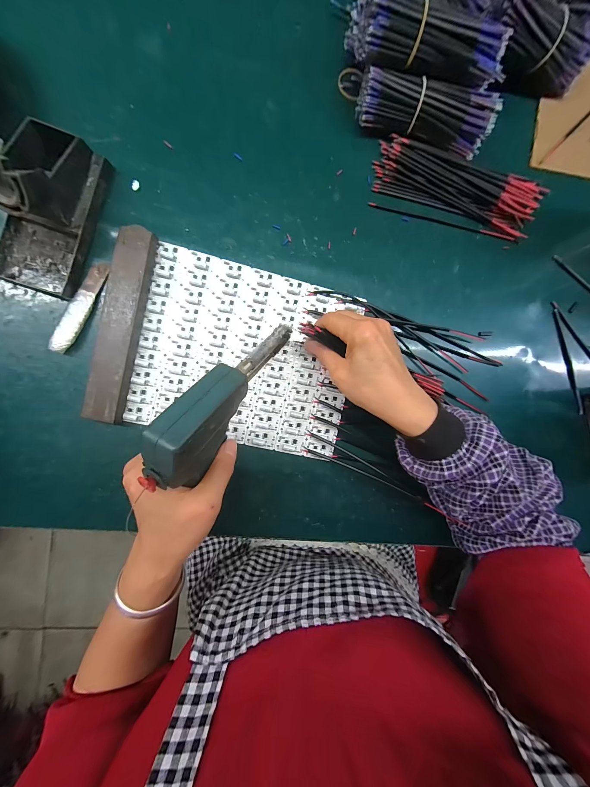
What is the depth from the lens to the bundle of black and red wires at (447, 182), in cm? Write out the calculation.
Edges: (371, 167), (534, 219)
Real size parallel to the image plane ≈ 20.8 cm
Size in pixels = sqrt((534 - 371)^2 + (219 - 167)^2) = 171 px
Focal length ≈ 260 px
Distance from the camera = focal length * real size / size in pixels = 260 * 20.8 / 171 = 31.6 cm
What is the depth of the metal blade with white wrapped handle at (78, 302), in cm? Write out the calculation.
Edges: (104, 262), (56, 353)
Real size parallel to the image plane ≈ 10.6 cm
Size in pixels = sqrt((104 - 56)^2 + (353 - 262)^2) = 103 px
Distance from the camera = focal length * real size / size in pixels = 260 * 10.6 / 103 = 26.8 cm
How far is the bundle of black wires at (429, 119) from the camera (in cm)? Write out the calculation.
Edges: (357, 96), (492, 129)
Real size parallel to the image plane ≈ 15.6 cm
Size in pixels = sqrt((492 - 357)^2 + (129 - 96)^2) = 139 px
Distance from the camera = focal length * real size / size in pixels = 260 * 15.6 / 139 = 29.2 cm
